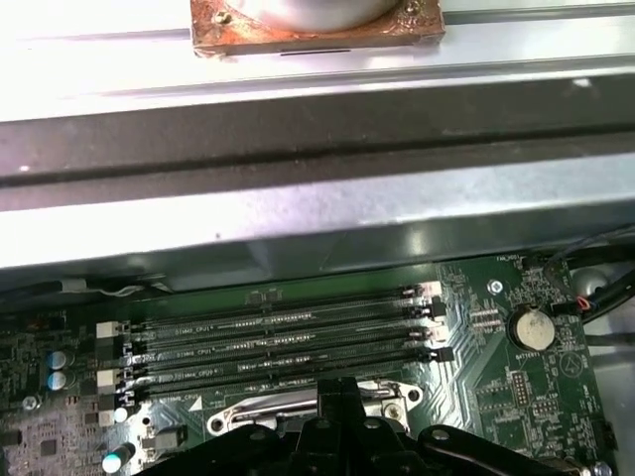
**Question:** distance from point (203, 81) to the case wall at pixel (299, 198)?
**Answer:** About 21.6 cm.

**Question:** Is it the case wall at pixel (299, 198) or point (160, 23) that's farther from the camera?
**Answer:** Point (160, 23).

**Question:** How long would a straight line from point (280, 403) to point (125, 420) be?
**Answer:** About 7.1 cm.

